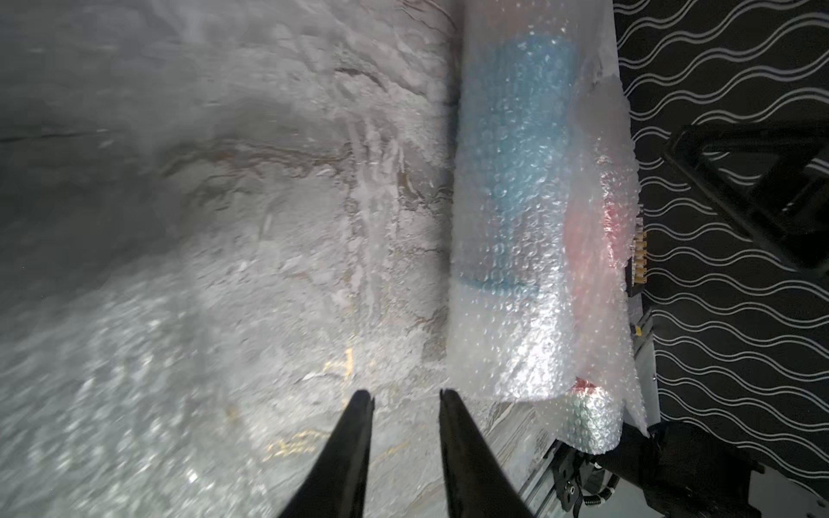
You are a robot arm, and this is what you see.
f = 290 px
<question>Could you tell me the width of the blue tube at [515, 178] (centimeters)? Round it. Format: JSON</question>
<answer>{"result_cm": 8}</answer>
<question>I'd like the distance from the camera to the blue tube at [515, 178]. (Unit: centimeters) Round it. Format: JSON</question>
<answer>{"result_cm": 21}</answer>
